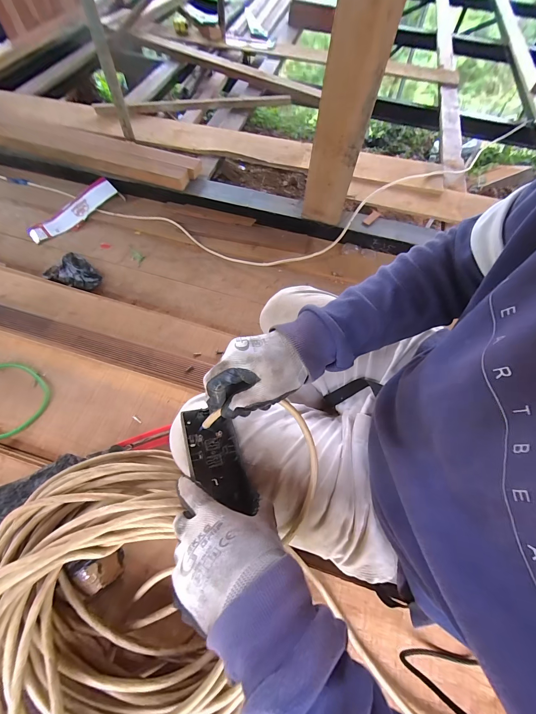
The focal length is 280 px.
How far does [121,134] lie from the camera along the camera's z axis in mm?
1193

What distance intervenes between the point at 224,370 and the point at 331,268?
0.852 meters

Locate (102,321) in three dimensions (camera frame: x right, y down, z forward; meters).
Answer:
(-0.461, -0.100, 0.792)

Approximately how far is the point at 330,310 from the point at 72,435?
1.690 ft

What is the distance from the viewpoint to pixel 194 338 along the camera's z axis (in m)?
0.790

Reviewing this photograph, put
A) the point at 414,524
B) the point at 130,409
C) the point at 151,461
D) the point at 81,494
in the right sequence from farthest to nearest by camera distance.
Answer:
the point at 130,409, the point at 151,461, the point at 81,494, the point at 414,524

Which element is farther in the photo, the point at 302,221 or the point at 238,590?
the point at 302,221

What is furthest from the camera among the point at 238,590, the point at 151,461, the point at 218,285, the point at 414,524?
the point at 218,285

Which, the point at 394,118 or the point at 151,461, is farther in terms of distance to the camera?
the point at 394,118

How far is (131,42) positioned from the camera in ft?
6.088

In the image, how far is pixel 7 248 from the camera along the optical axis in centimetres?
107.9

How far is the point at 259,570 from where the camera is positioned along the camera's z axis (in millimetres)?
223

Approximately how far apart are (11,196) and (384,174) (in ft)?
4.994

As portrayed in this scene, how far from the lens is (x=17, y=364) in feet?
1.866

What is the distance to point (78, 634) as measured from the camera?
1.065 ft

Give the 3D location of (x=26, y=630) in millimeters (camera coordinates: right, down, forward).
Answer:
(-249, 282, 292)

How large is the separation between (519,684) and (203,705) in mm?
316

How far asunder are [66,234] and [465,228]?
1296 millimetres

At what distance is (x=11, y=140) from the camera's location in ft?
3.726

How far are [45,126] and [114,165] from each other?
451mm

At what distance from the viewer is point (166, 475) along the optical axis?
38.0cm

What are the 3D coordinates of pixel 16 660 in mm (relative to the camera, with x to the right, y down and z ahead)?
(-254, 306, 286)

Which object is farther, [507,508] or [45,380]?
[45,380]
